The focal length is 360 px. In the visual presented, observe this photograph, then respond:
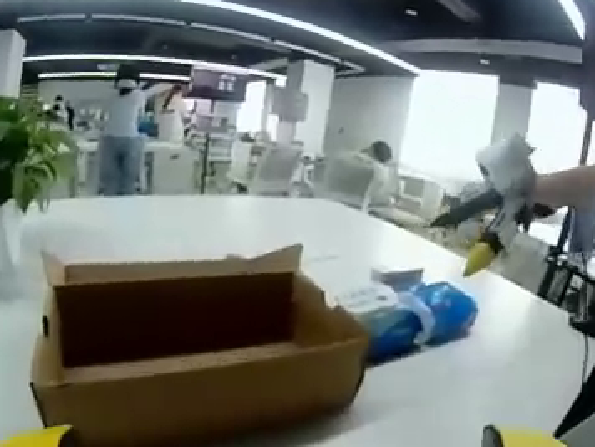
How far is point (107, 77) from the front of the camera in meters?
5.59

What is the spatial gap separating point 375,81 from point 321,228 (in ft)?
19.76

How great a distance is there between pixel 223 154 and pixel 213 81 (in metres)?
0.79

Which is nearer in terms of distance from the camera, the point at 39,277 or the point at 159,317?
the point at 159,317

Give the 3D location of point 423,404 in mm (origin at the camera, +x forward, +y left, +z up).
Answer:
(346, -147, -198)

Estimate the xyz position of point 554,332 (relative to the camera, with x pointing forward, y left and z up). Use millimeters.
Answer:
(586, -556, -204)

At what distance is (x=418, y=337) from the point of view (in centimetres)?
45.6

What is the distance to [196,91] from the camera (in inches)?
128.74

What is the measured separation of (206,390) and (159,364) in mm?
137

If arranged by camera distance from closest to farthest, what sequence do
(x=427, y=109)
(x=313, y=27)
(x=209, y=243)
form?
(x=209, y=243) → (x=313, y=27) → (x=427, y=109)

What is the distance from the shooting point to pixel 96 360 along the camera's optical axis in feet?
1.04

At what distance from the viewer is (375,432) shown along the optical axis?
29.7cm

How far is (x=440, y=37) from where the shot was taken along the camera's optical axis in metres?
4.13

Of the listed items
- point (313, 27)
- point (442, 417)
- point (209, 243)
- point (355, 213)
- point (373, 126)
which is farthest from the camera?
point (373, 126)

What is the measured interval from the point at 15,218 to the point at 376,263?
75.1 centimetres

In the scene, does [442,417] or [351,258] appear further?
[351,258]

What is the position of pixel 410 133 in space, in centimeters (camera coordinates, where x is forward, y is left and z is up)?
(564.5, -188.7, 155.7)

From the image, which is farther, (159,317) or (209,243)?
(209,243)

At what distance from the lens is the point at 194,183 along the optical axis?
3.37 metres

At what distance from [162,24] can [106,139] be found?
331.5 cm

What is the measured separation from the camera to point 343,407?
326mm

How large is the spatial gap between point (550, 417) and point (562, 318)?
1.511 ft

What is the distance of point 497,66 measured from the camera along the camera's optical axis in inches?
173.28
